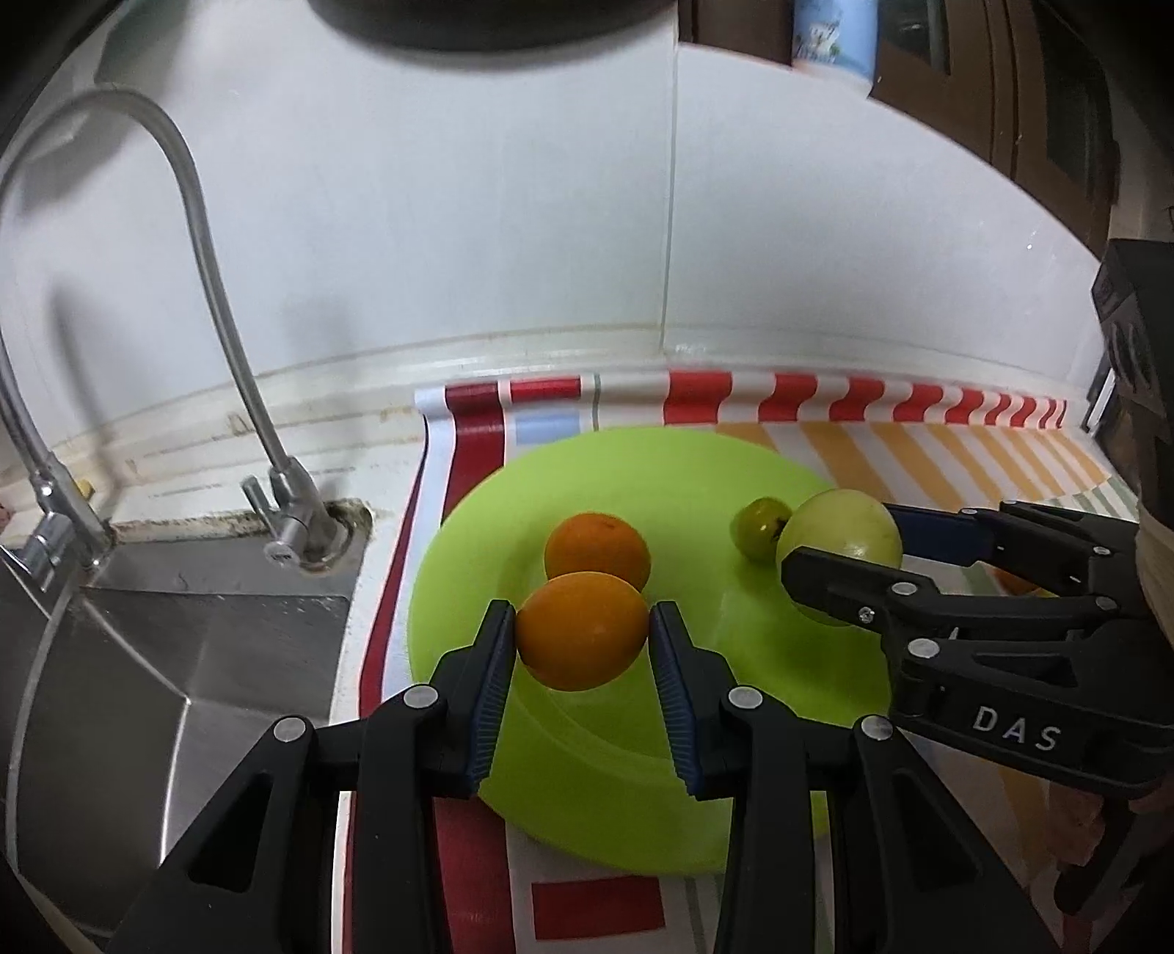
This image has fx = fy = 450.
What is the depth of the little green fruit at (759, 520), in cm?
20.7
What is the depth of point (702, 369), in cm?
26.7
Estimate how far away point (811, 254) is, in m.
0.235
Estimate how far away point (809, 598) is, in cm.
12.4
